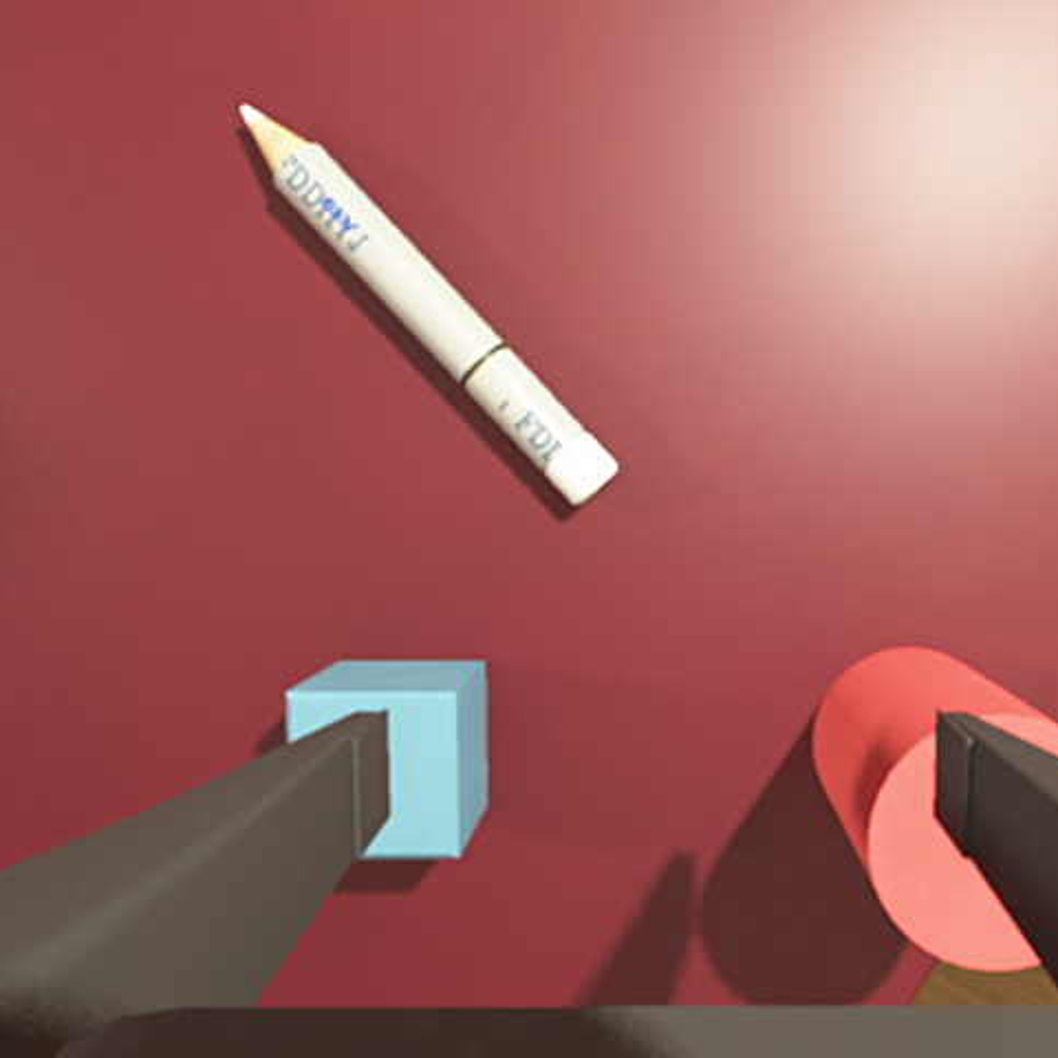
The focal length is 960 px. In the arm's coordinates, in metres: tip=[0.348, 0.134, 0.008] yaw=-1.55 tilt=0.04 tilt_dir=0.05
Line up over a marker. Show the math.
Marker: at (433, 311)
Spot straight below the gripper: (662, 655)
Gap right in the image ~ -0.053 m
Gap up in the image ~ 0.083 m
Image right, in the arm's axes = (cos(yaw), sin(yaw)) = (cos(-1.55), sin(-1.55)) = (0.021, -1.000)
Image up, in the arm's axes = (-sin(yaw), cos(yaw)) = (1.000, 0.021)
Move = gap right * image right + gap up * image up = -0.053 * (0.021, -1.000) + 0.083 * (1.000, 0.021) = (0.082, 0.055) m
Target = tip + move = (0.348, 0.134) + (0.082, 0.055) = (0.430, 0.189) m
Length of the move = sqrt(0.082**2 + 0.055**2) = 0.099 m
Lined up before the move (within 0.02 m)? 0.099 >= 0.02, so no
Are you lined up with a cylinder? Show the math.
Cylinder: at (893, 796)
Spot straight below the gripper: (662, 655)
Gap right in the image ~ 0.043 m
Gap up in the image ~ -0.014 m
Image right, in the arm's axes = (cos(yaw), sin(yaw)) = (cos(-1.55), sin(-1.55)) = (0.021, -1.000)
Image up, in the arm's axes = (-sin(yaw), cos(yaw)) = (1.000, 0.021)
Move = gap right * image right + gap up * image up = 0.043 * (0.021, -1.000) + (-0.014) * (1.000, 0.021) = (-0.013, -0.043) m
Target = tip + move = (0.348, 0.134) + (-0.013, -0.043) = (0.335, 0.091) m
Length of the move = sqrt((-0.013)**2 + (-0.043)**2) = 0.045 m
Lined up (within 0.02 m)? 0.045 >= 0.02, so no
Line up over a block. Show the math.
Block: at (422, 743)
Spot straight below the gripper: (662, 655)
Gap right in the image ~ -0.052 m
Gap up in the image ~ -0.012 m
Image right, in the arm's axes = (cos(yaw), sin(yaw)) = (cos(-1.55), sin(-1.55)) = (0.021, -1.000)
Image up, in the arm's axes = (-sin(yaw), cos(yaw)) = (1.000, 0.021)
Move = gap right * image right + gap up * image up = -0.052 * (0.021, -1.000) + (-0.012) * (1.000, 0.021) = (-0.013, 0.052) m
Target = tip + move = (0.348, 0.134) + (-0.013, 0.052) = (0.335, 0.186) m
Length of the move = sqrt((-0.013)**2 + 0.052**2) = 0.054 m
Lined up before the move (within 0.02 m)? 0.054 >= 0.02, so no
